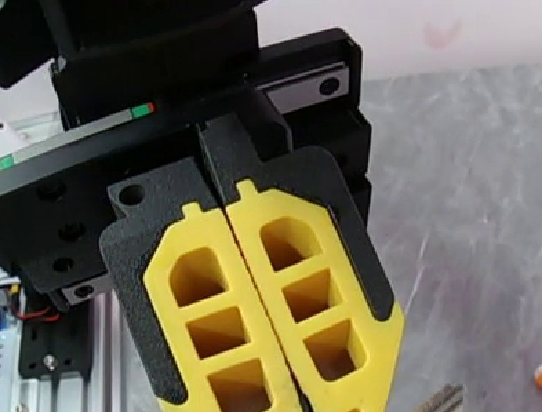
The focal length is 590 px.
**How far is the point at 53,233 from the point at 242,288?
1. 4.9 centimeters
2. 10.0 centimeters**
1

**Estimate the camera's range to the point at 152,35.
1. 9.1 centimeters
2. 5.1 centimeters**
1

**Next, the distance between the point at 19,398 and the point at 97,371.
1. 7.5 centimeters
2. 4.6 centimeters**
1

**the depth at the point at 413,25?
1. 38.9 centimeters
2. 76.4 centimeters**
2

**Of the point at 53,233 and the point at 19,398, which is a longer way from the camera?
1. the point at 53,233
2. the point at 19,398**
2

